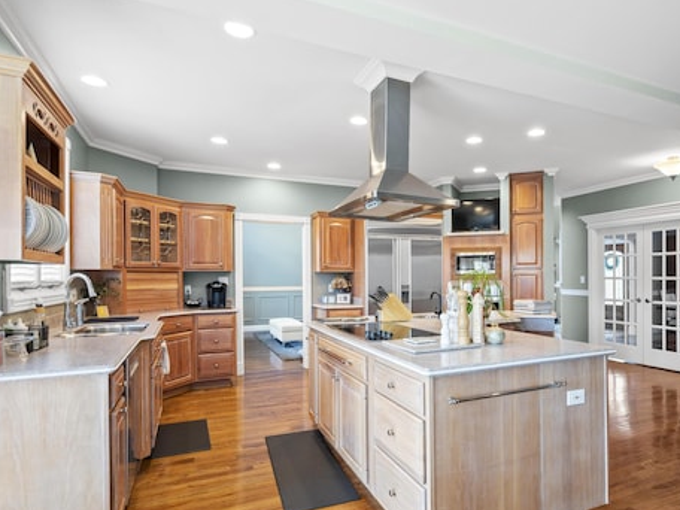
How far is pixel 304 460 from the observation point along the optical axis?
3013 mm

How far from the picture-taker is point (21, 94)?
82.0 inches

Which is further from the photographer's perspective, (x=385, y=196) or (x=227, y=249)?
(x=227, y=249)

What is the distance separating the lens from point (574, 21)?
2.26 metres

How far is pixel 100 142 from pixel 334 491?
4.23 meters

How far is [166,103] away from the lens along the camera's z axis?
3.81 meters

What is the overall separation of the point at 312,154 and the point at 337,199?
1.35 meters

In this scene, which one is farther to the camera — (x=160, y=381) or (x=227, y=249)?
(x=227, y=249)

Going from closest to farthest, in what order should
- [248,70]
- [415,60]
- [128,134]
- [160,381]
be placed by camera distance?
[415,60] → [248,70] → [160,381] → [128,134]

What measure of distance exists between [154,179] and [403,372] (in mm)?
4576

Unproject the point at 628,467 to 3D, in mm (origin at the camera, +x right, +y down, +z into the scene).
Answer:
(1907, 1405, 2626)

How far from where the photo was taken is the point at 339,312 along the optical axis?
580 centimetres

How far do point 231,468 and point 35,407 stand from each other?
1392 mm

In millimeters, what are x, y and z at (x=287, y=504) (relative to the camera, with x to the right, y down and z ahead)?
(-289, 1406, 2439)

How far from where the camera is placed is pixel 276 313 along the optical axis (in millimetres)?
9620

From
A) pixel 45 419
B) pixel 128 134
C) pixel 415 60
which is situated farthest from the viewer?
pixel 128 134

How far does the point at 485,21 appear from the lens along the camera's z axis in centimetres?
233

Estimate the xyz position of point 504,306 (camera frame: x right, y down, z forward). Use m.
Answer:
(2.20, 0.68, 5.56)

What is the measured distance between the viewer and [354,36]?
235 cm

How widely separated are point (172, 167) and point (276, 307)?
452 centimetres

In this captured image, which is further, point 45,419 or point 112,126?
point 112,126

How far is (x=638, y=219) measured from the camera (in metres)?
5.61

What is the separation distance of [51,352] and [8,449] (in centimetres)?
63
